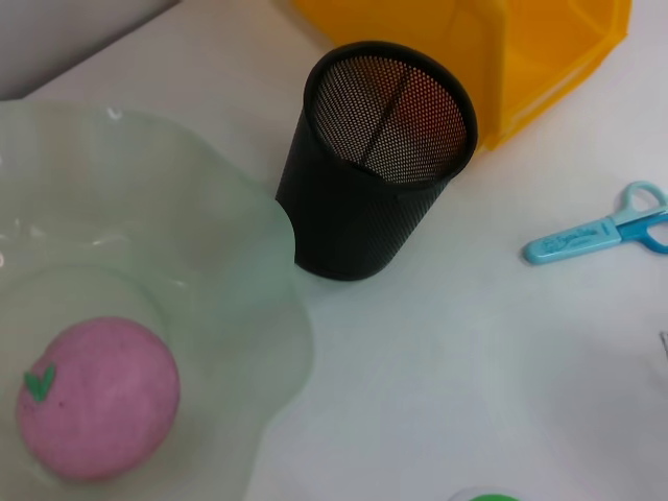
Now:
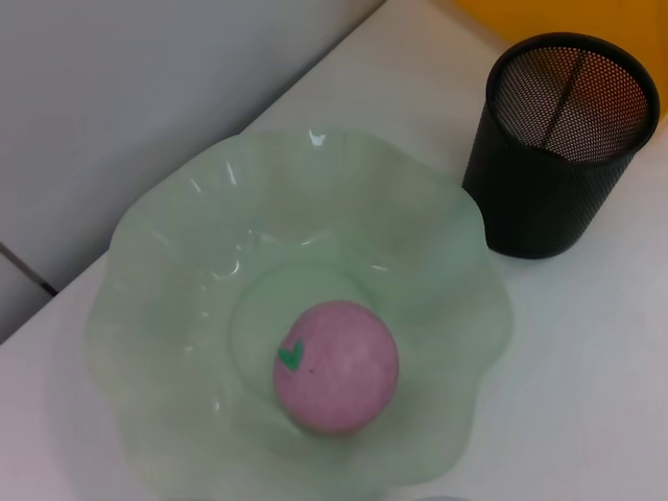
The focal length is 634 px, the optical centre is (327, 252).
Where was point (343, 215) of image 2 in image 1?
[136, 214]
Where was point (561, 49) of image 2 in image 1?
[386, 61]
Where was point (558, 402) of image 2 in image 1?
[353, 438]
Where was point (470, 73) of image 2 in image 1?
[297, 75]
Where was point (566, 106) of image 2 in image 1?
[387, 124]
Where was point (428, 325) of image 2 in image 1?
[222, 348]
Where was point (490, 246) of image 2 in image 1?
[298, 264]
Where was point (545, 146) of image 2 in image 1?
[364, 163]
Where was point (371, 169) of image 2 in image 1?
[171, 164]
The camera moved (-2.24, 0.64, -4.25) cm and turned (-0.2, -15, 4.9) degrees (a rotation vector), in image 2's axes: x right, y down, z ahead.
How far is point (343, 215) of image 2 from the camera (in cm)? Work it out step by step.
Match in image 1: (136, 214)
Lens distortion: small
Without the rotation = (136, 214) rotated by (0.2, 15, -4.9) degrees = (305, 222)
Shift in x = 305 - 343 = -38 px
Pixels from centre = 305 - 327 = -22 px
Depth = (focal length × move right - pixels from centre × move ahead) / shift = (634 × (-2.24) - (-22) × (-4.25)) / (-38) = (-1420.16 - 93.5) / (-38) = -1513.66 / (-38) = 39.8 cm
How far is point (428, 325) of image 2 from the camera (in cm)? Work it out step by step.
Match in image 1: (222, 348)
Lens distortion: small
Without the rotation = (222, 348) rotated by (0.2, 15, -4.9) degrees = (397, 347)
Shift in x = 397 - 428 = -31 px
Pixels from centre = 397 - 327 = 70 px
Depth = (focal length × move right - pixels from centre × move ahead) / shift = (634 × (-2.24) - 70 × (-4.25)) / (-31) = (-1420.16 - (-297.5)) / (-31) = -1122.66 / (-31) = 36.2 cm
